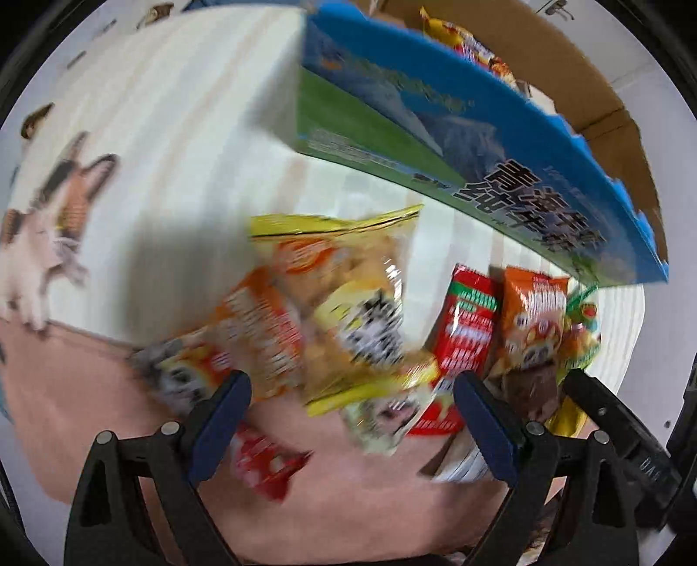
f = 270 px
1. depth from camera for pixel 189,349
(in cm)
Around 13.3 cm.
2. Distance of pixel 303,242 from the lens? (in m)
Roughly 0.142 m.
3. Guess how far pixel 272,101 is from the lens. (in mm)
Its depth is about 143 mm.
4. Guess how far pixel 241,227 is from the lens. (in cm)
14.7 cm from the camera.
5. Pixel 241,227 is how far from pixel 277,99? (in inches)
Best guess: 3.8 in.
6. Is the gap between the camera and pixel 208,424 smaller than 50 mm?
no
